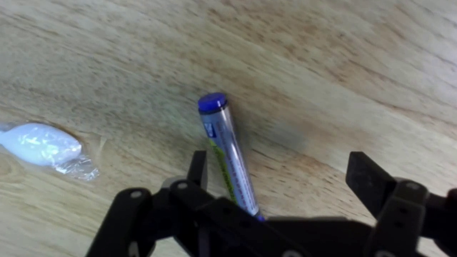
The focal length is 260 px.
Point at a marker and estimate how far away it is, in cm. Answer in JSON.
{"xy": [213, 102], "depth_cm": 15.2}
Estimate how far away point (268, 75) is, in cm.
15.6
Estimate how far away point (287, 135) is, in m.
0.172
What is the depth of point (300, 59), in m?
0.150
